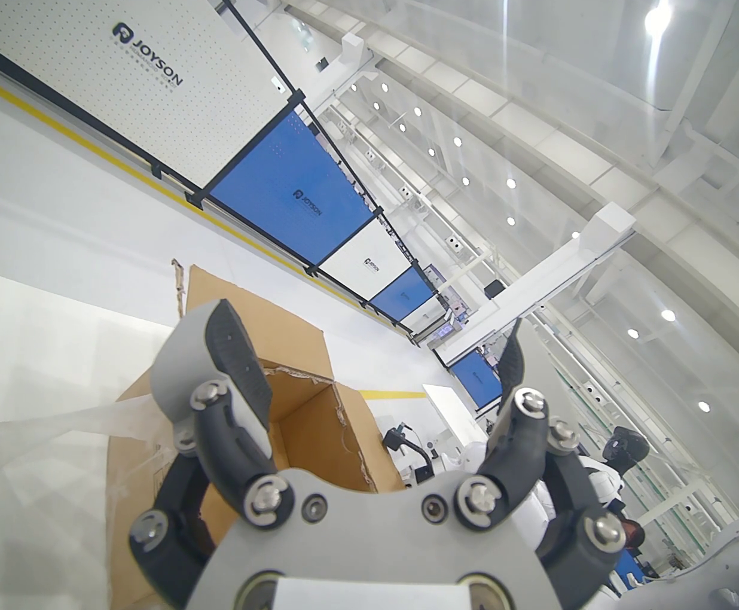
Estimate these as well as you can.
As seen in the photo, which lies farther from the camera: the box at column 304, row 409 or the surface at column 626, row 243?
surface at column 626, row 243
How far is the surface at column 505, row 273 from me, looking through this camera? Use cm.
734.6
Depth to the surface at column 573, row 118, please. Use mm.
5216
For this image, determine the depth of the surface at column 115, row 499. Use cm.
29.5
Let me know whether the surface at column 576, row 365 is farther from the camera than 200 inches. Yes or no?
Yes
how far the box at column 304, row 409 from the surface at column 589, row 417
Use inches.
327.0
